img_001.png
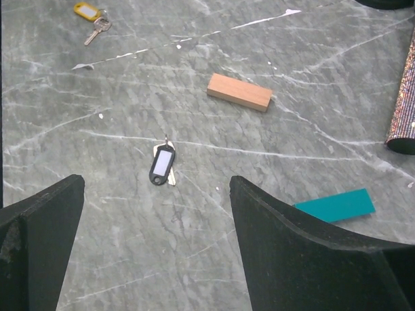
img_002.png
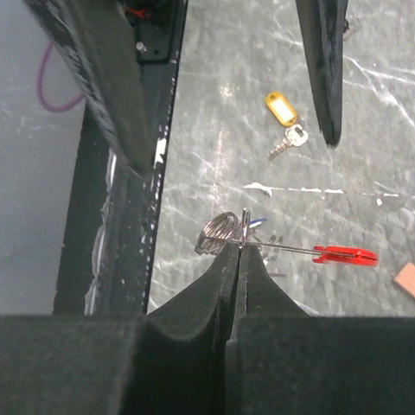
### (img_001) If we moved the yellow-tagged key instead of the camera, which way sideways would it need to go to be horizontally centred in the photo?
right

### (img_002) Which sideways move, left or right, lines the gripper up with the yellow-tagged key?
right

